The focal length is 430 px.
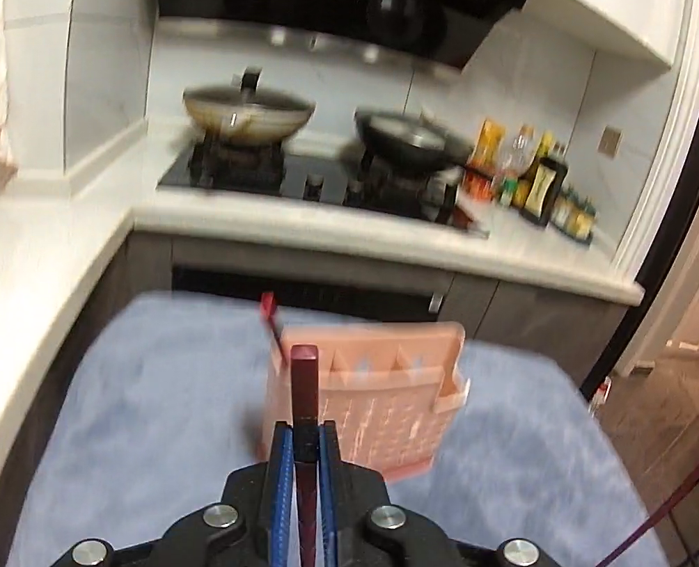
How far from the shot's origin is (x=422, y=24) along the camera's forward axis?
1015mm

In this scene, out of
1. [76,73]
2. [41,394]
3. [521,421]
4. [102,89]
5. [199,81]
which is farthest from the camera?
[199,81]

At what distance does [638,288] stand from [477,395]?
0.86 meters

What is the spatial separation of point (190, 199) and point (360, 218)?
0.35 metres

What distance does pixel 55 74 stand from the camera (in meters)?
0.56

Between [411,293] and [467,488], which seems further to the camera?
[411,293]

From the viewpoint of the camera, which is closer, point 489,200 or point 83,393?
point 83,393

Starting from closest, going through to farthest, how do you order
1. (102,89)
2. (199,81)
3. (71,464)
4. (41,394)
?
1. (71,464)
2. (41,394)
3. (102,89)
4. (199,81)

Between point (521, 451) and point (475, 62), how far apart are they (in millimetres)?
1213

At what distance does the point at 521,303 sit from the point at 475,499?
69.2 centimetres

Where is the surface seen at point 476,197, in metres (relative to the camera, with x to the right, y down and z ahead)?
(0.400, -0.271, 1.288)

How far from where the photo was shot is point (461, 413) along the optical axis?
514mm

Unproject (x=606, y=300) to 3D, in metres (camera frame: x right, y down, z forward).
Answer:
(0.721, 0.030, 1.045)

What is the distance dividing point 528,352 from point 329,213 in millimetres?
662

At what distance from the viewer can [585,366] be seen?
1187mm

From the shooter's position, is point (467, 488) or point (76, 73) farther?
point (76, 73)

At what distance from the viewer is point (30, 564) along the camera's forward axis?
22.2cm

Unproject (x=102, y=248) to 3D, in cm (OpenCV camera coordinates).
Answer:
(-37.1, -6.1, 57.1)

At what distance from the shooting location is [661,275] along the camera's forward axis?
1057mm

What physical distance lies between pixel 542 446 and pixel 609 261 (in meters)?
0.95

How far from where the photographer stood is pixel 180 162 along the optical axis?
3.124 feet

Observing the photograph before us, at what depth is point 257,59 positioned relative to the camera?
1.13 m

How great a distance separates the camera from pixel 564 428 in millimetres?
525
